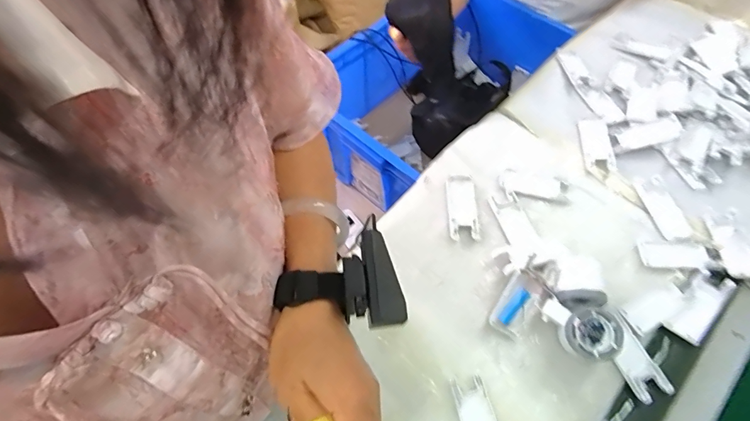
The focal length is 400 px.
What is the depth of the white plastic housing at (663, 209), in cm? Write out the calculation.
Edge pixels: (643, 179), (678, 239)
Actual size ≈ 10.0 cm
Apparent size = √((678 - 643)² + (239 - 179)²) = 69 px
Depth = focal length × actual size / apparent size = 400 × 10.0 / 69 = 58.0 cm
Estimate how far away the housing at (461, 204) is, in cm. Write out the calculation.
Edge pixels: (451, 175), (458, 241)
Actual size ≈ 9.5 cm
Apparent size = √((458 - 451)² + (241 - 175)²) = 66 px
Depth = focal length × actual size / apparent size = 400 × 9.5 / 66 = 57.6 cm
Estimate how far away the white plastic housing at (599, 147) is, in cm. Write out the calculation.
Edge pixels: (599, 119), (609, 170)
Actual size ≈ 8.2 cm
Apparent size = √((609 - 599)² + (170 - 119)²) = 52 px
Depth = focal length × actual size / apparent size = 400 × 8.2 / 52 = 63.1 cm
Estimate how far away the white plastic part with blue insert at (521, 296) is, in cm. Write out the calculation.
Edge pixels: (546, 263), (493, 329)
Actual size ≈ 10.4 cm
Apparent size = √((546 - 493)² + (329 - 263)²) = 85 px
Depth = focal length × actual size / apparent size = 400 × 10.4 / 85 = 48.9 cm
